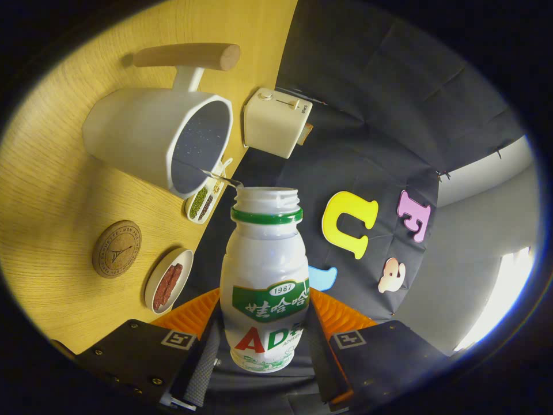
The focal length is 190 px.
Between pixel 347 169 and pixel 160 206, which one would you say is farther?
pixel 347 169

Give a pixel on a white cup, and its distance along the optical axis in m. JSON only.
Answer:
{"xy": [147, 138], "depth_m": 0.079}

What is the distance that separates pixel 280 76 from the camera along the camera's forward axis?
81.3 cm

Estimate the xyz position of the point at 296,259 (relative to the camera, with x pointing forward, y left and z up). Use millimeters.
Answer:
(97, -11, -32)

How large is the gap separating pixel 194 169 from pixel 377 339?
174mm

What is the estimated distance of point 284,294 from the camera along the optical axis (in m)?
0.09

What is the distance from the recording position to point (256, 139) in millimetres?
542

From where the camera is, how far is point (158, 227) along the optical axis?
0.916 ft

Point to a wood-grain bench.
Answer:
[60,190]

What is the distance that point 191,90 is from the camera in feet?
0.29

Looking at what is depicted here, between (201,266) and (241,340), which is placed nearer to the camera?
(241,340)

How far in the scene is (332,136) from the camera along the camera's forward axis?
36.15 inches

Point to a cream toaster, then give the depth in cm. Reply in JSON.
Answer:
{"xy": [275, 121], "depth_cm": 43.1}

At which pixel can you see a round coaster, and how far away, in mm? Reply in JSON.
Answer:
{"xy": [117, 249], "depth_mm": 164}

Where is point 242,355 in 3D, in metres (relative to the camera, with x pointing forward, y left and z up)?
(0.098, 0.024, -0.129)

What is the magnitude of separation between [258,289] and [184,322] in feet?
0.17

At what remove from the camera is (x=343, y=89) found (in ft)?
2.57

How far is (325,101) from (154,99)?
1.10 meters

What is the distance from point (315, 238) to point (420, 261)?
856 mm

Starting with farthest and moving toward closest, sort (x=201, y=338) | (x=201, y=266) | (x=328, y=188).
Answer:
(x=328, y=188) > (x=201, y=266) > (x=201, y=338)

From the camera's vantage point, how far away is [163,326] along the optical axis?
0.07m
